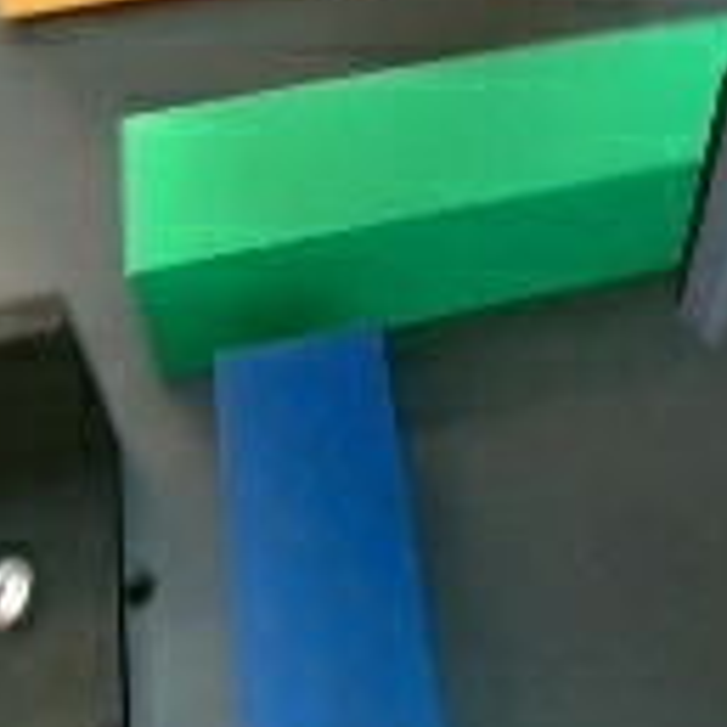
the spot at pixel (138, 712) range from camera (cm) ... 20.6
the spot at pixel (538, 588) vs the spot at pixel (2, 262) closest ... spot at pixel (538, 588)
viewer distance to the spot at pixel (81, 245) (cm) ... 25.5
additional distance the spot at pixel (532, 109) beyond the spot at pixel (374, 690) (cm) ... 5.5
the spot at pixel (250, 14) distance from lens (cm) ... 28.9
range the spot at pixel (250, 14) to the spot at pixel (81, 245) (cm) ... 8.1
